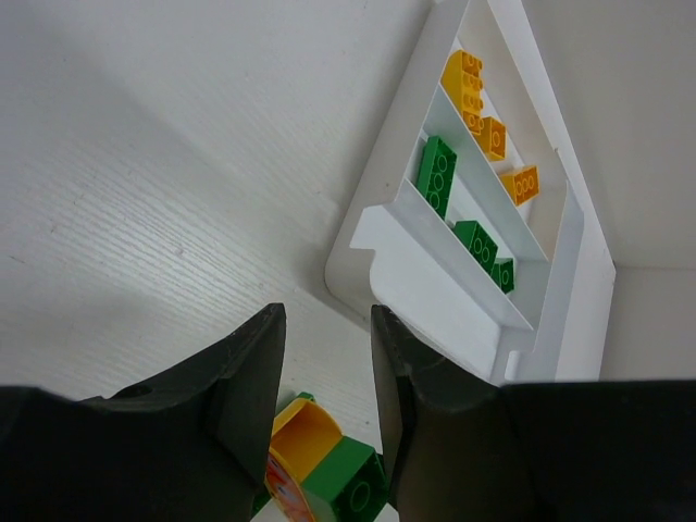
The remaining forward travel before the fingers are even with the green brick at pixel (470, 233) is 158 millimetres.
The left/right displacement of the green brick at pixel (470, 233) relative to the tool tip is 104 millimetres to the right.
